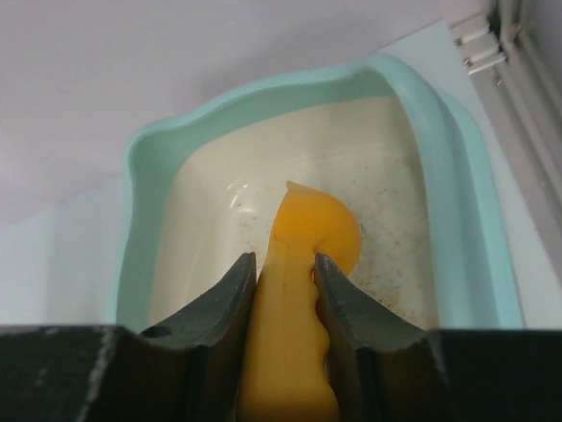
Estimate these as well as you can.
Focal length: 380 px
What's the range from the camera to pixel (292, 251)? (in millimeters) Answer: 157 mm
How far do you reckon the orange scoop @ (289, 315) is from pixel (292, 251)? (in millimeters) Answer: 49 mm
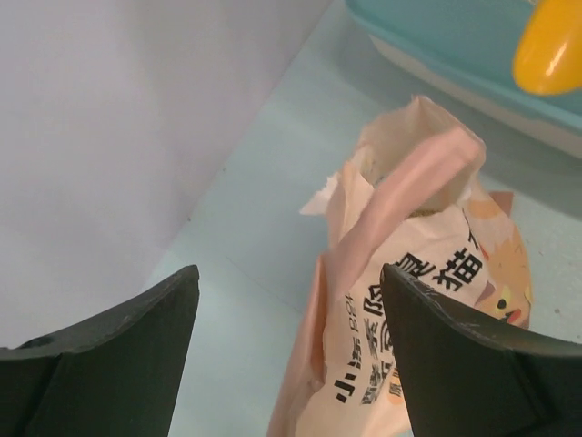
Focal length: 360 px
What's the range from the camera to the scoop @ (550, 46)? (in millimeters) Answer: 169 mm
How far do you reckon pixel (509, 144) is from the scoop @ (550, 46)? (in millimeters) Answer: 259 mm
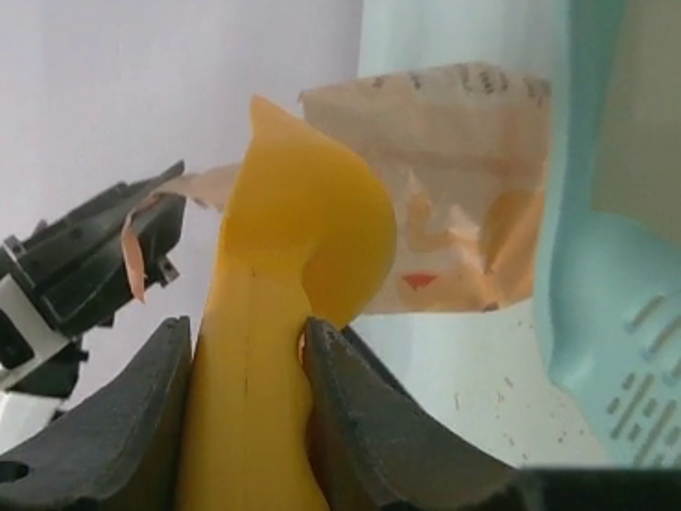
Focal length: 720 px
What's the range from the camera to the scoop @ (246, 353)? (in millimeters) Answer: 124 mm
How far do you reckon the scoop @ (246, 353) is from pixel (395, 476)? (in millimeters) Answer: 58 mm
